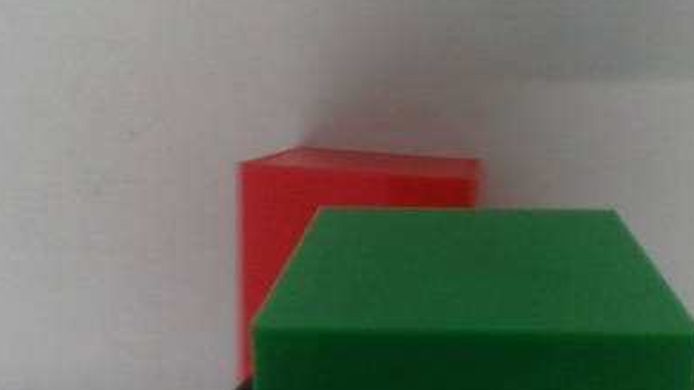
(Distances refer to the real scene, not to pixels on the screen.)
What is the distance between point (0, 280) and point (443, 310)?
173 millimetres

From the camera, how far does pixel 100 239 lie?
0.23 metres

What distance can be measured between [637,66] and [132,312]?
152mm

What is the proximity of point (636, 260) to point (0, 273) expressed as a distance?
0.18 meters

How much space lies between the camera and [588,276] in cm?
11.0

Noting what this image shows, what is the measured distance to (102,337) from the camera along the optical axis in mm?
232

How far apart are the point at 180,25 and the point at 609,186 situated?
0.12m

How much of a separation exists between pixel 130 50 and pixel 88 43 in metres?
0.01

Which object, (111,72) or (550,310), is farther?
(111,72)

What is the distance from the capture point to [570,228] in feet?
0.45

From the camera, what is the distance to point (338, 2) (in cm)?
21.3

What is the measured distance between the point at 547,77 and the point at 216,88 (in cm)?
8.8

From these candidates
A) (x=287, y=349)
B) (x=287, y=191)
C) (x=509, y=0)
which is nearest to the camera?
(x=287, y=349)

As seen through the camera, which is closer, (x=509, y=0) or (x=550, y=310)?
(x=550, y=310)

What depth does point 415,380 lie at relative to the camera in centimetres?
9.6

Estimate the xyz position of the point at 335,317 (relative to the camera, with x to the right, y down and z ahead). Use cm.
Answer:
(-0.1, 1.5, 9.9)

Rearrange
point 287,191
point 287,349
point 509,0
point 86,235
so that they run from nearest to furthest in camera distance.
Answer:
point 287,349, point 287,191, point 509,0, point 86,235

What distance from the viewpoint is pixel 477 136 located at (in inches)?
8.29

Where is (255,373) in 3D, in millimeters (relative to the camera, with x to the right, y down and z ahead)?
(-11, 22, 98)

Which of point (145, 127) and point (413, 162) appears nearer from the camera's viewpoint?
point (413, 162)

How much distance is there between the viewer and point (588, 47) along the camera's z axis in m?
0.20

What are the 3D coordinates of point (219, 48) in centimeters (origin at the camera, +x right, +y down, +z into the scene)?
(-3.4, -3.9, 21.9)

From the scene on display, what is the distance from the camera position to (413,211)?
0.15 m
